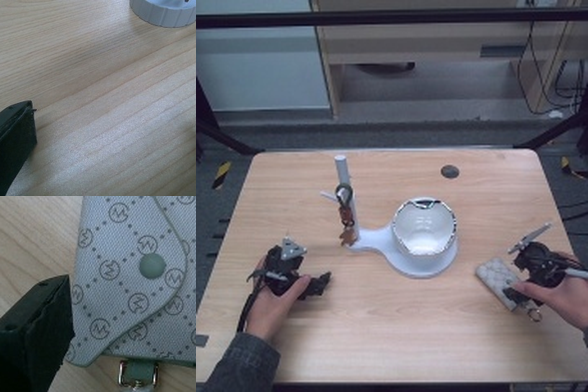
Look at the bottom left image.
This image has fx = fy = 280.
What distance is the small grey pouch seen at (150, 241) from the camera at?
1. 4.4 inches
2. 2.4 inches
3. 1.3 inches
1. 4.4 inches
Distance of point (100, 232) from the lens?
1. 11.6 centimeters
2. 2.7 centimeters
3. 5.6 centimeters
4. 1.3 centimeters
1. 11.6 centimeters
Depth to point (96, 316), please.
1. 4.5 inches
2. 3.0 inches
1. 4.5 inches
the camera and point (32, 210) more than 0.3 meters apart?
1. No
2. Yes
1. No
